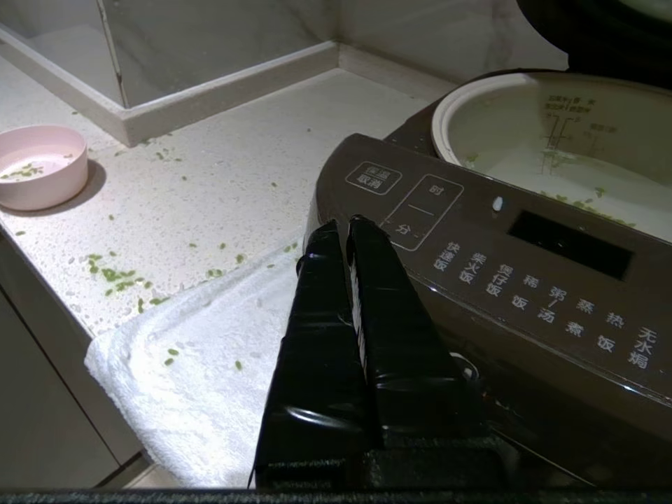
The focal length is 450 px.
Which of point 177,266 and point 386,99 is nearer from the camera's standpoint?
point 177,266

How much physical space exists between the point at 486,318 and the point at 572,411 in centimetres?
3.9

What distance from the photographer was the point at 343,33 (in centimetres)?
81.5

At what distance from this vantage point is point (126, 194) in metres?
0.518

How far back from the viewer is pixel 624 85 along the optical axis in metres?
0.378

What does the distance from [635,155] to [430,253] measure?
32.4cm

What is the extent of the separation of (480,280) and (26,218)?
496 millimetres

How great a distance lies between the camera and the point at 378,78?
79.1 centimetres

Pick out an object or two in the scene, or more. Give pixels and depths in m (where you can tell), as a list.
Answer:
- small pale pink bowl (27,166)
- big dark brown rice cooker (565,280): 0.171 m

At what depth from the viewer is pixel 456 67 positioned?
2.330ft

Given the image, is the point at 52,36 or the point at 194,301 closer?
the point at 194,301

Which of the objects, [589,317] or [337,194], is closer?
[589,317]

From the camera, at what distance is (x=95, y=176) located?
1.779 ft

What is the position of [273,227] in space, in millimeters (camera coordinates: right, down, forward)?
(-69, -26, 492)

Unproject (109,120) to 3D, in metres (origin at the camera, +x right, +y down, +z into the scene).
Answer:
(-0.303, -0.175, 0.593)

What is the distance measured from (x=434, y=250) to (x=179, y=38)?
1.805ft

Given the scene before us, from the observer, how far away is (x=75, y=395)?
78.1cm

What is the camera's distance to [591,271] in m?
0.173
